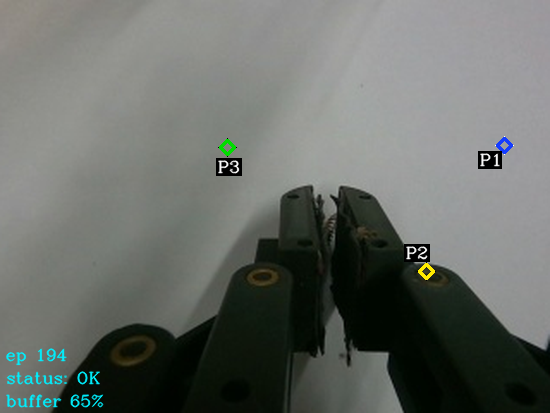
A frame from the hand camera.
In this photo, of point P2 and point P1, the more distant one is point P1.
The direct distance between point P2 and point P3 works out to 74 mm.
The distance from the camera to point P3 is 120 mm.
